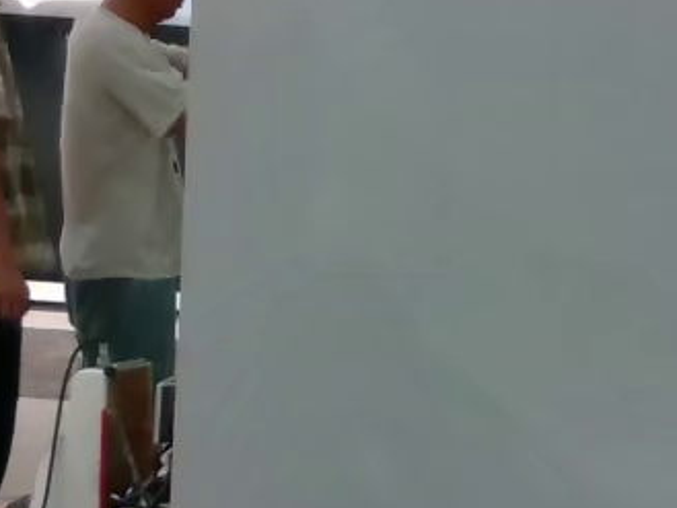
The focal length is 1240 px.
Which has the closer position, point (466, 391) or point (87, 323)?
point (466, 391)

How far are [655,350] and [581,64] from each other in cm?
19.0

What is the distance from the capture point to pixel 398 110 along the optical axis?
815 millimetres

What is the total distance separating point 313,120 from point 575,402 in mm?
251

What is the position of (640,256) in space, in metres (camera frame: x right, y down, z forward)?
(0.195, 0.001, 0.790)

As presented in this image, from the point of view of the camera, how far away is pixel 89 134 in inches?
80.10

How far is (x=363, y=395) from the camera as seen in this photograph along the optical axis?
2.706ft

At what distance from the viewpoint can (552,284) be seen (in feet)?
2.626

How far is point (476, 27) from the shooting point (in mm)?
806

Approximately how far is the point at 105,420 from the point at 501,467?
1.110 m

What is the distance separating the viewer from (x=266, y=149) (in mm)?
831

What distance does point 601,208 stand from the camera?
0.794 metres

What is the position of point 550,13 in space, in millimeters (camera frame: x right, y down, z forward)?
(135, -154, 798)

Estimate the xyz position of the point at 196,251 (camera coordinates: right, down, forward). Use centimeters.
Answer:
(-9.3, -0.1, 84.4)

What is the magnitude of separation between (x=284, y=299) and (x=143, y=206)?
49.13 inches

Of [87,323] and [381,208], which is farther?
[87,323]

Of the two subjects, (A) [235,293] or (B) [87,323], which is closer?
(A) [235,293]

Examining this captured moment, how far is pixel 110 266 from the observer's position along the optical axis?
2034mm

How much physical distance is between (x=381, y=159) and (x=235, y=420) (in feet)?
0.656

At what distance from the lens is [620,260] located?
793 millimetres

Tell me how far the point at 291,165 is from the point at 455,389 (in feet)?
0.598
